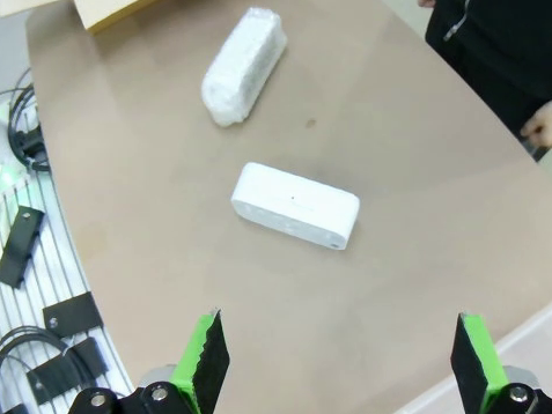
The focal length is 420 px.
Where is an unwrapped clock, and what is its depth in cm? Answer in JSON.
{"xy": [293, 202], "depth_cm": 43.5}
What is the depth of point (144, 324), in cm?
45.0
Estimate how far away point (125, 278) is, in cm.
47.1
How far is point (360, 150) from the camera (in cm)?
54.3
